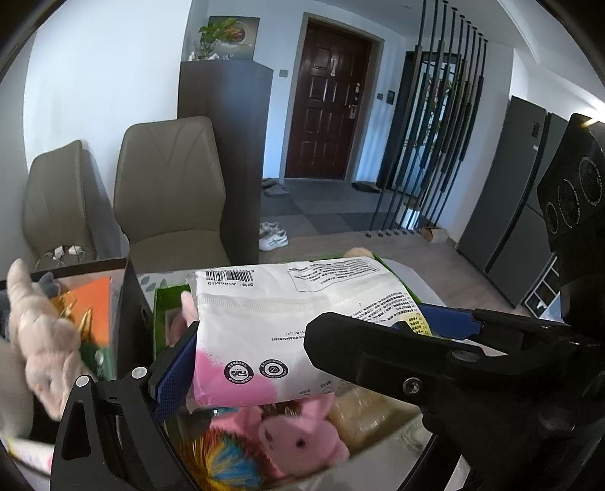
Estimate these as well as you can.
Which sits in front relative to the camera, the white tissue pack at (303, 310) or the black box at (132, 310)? The white tissue pack
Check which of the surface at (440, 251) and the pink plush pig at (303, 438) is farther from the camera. The surface at (440, 251)
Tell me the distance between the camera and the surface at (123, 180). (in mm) 664 mm
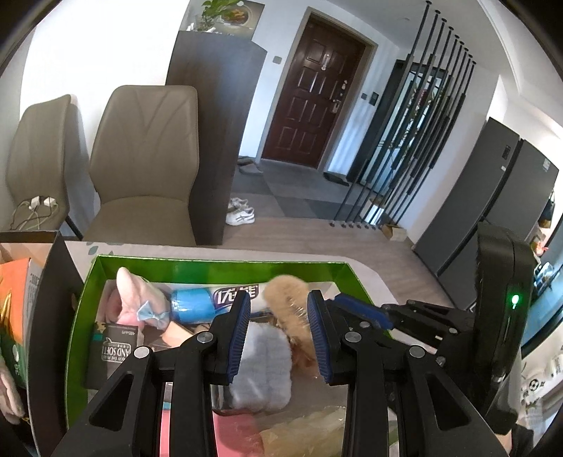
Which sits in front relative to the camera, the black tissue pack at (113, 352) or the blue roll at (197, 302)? The black tissue pack
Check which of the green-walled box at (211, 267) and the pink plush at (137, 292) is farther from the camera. The green-walled box
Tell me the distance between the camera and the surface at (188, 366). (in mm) 61 mm
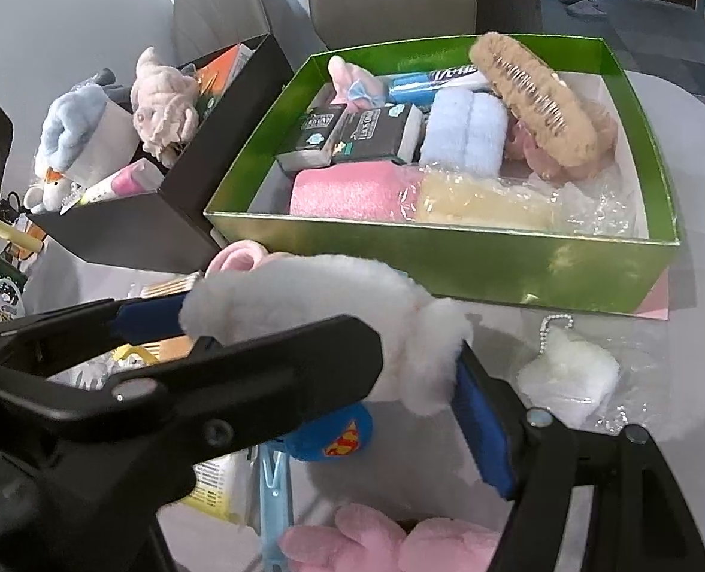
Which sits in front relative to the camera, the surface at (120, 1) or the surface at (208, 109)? The surface at (208, 109)
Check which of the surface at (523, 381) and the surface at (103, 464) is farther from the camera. The surface at (523, 381)
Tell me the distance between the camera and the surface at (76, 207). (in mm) 249 mm
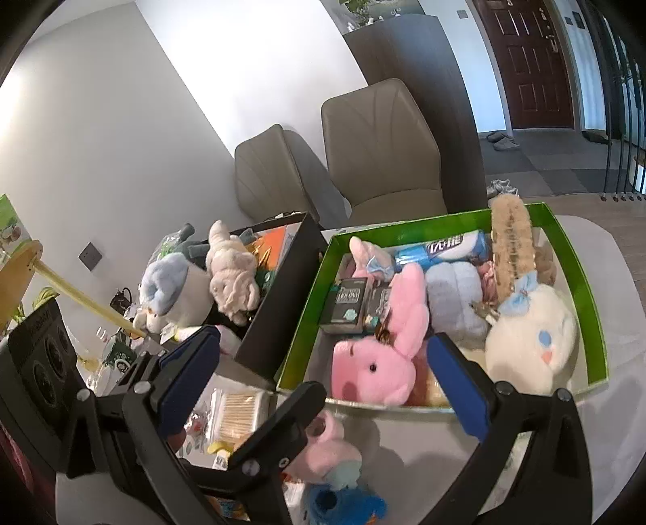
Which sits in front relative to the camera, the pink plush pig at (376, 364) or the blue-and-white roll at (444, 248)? The pink plush pig
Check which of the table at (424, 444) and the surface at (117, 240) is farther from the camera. The surface at (117, 240)
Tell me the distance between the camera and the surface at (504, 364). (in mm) 121 mm
